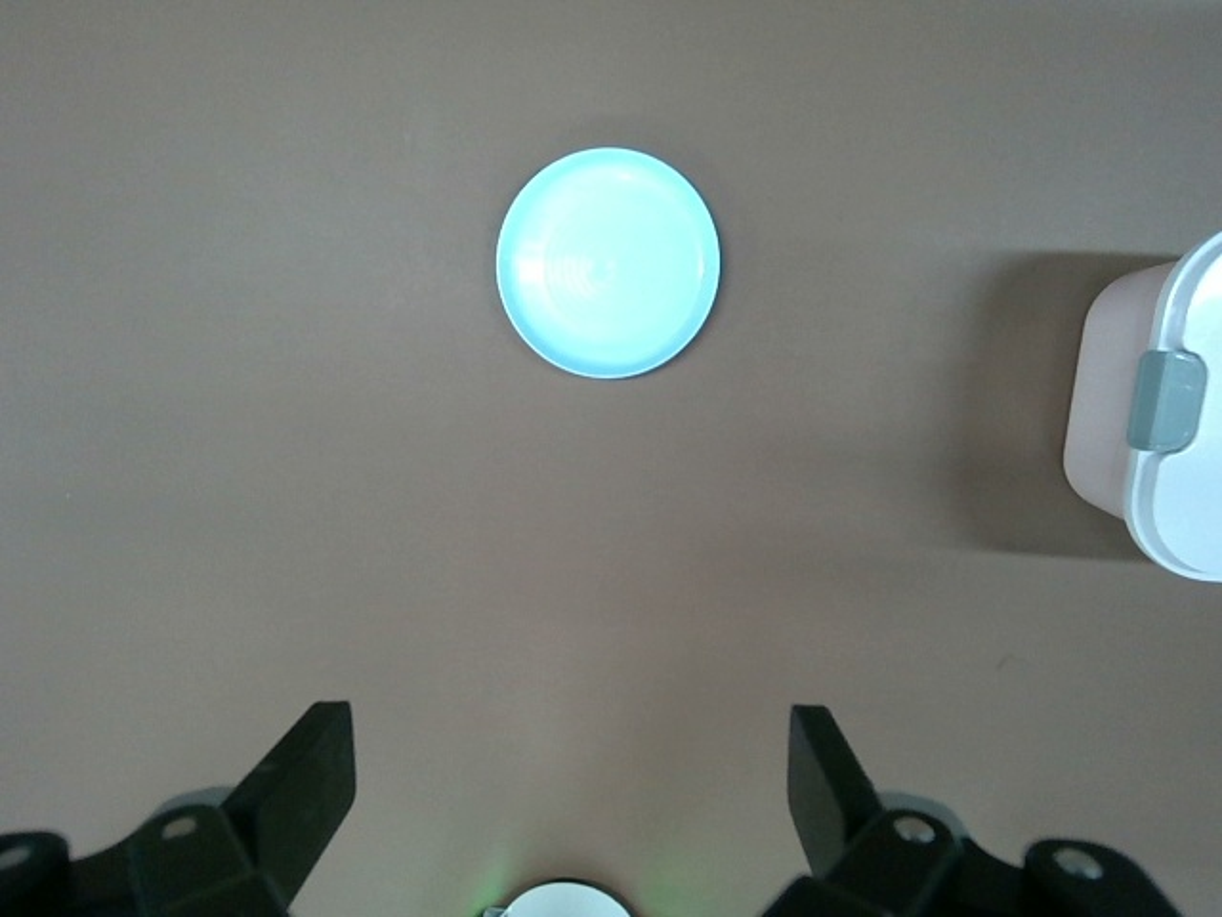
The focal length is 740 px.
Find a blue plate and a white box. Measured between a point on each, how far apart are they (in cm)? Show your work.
Blue plate: at (608, 264), depth ≈ 62.4 cm
White box: at (1169, 459), depth ≈ 47.9 cm
Difference across the image ≈ 40.4 cm
Depth difference = 62.4 - 47.9 = 14.5 cm
Straight-line distance = √(difference across the image² + depth difference²) = √(40.4² + 14.5²) = 42.9 cm
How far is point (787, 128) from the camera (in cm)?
60.2
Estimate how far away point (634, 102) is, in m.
0.605
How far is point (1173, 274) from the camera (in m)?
0.472
